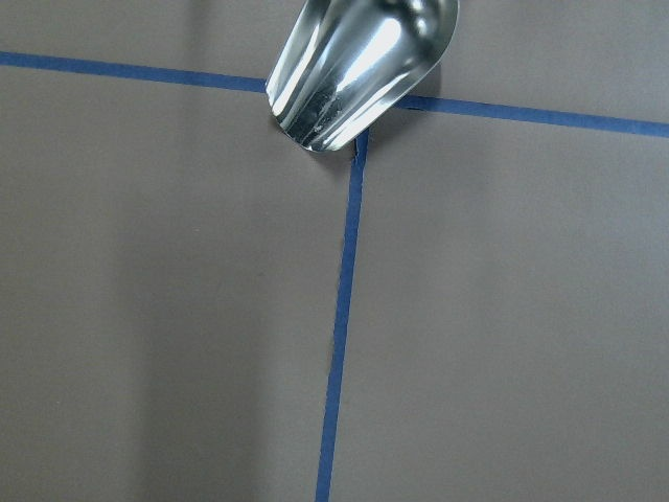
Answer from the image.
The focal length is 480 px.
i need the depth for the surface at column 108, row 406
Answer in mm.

360 mm

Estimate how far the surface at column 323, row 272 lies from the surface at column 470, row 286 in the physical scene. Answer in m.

0.110 m

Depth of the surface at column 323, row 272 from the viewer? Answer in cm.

35.9 cm

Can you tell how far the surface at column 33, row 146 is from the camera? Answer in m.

0.357 m

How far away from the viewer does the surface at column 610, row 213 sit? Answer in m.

0.360 m

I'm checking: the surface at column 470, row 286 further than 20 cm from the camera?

yes

